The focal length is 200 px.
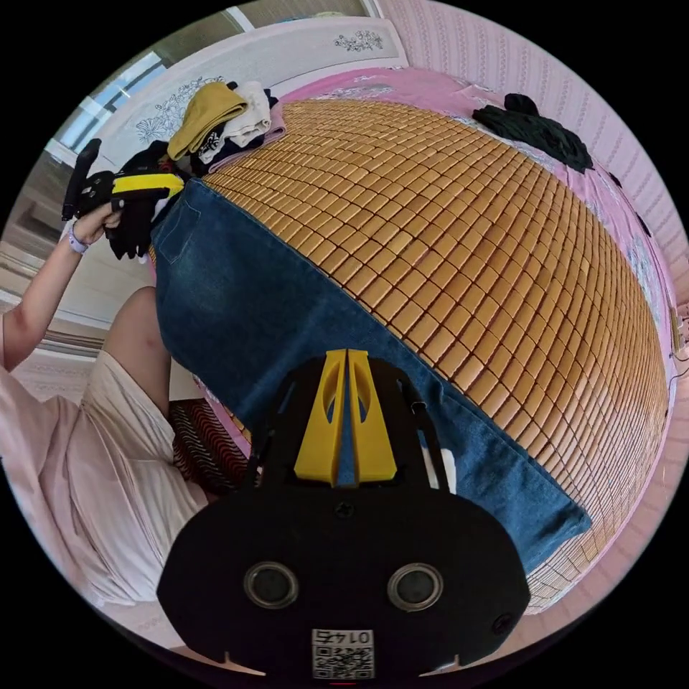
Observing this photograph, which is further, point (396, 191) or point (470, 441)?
point (396, 191)

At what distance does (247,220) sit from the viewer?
28.1cm

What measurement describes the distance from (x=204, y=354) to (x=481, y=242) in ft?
1.556

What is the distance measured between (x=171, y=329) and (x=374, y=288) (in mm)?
355

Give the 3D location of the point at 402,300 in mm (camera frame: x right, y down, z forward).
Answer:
(75, -68, 255)

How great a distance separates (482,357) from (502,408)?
75 millimetres

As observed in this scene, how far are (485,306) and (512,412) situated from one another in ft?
0.490

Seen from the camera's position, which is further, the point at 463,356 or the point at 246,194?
the point at 246,194

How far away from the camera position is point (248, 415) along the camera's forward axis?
0.872 ft

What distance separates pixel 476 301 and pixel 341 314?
189 millimetres

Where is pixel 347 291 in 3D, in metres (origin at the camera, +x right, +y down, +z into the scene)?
(0.003, -0.083, 0.269)

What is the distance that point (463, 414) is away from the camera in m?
0.210

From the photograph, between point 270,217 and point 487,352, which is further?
point 270,217

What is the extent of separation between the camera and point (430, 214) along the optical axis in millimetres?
265

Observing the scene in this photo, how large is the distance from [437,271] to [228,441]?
0.681 metres

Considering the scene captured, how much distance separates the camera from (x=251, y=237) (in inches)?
10.83

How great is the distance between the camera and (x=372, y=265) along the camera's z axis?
0.270 meters

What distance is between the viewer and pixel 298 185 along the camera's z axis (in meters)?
0.328

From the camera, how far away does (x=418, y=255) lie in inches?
10.29

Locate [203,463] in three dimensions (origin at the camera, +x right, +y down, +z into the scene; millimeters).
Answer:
(-374, 294, 405)

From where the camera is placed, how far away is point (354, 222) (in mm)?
287
